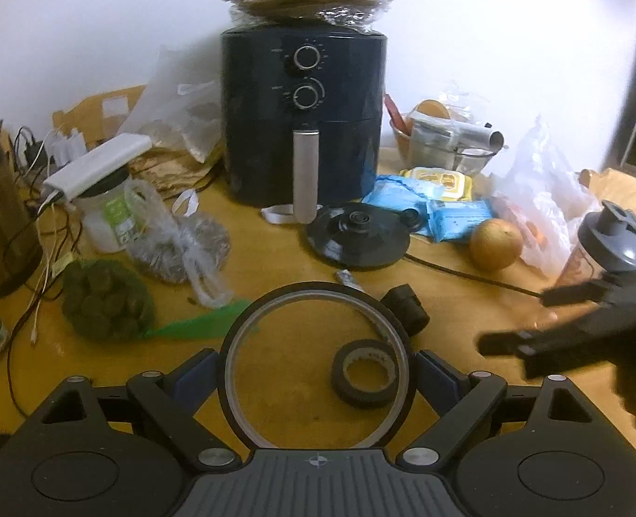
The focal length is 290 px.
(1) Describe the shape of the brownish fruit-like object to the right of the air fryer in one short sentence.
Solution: It is round, roughly like a ball.
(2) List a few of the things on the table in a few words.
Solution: Air fryer, black tape, black lid, plastic bags, cables
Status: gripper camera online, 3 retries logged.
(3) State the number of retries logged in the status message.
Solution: 3 retries
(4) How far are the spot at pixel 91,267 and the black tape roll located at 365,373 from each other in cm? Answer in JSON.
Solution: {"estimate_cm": 28.0}
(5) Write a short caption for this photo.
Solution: Gripper over a cluttered wooden table
